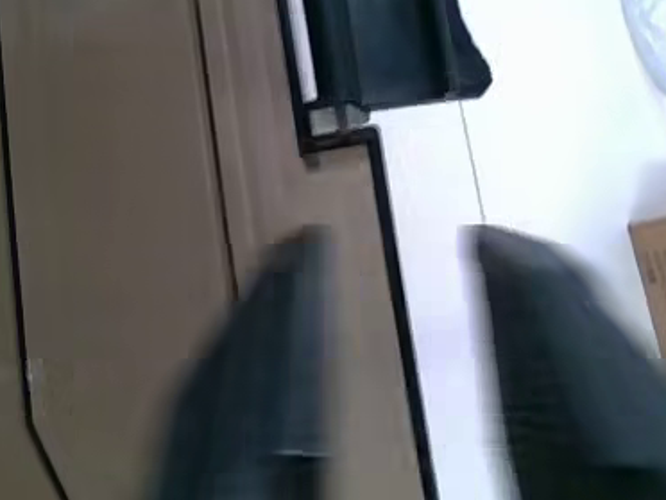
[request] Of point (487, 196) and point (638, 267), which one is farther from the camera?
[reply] Of point (638, 267) and point (487, 196), the one farther from the camera is point (638, 267).
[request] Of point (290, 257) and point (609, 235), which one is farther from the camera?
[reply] Of point (609, 235) and point (290, 257), the one farther from the camera is point (609, 235).
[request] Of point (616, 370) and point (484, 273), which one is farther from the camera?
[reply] Of point (484, 273) and point (616, 370), the one farther from the camera is point (484, 273).
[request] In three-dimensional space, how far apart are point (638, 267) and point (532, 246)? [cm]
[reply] A straight line from point (638, 267) to point (532, 246) would be 29.5cm long.
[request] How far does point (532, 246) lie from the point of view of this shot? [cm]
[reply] In camera coordinates, point (532, 246) has a depth of 8.9cm.
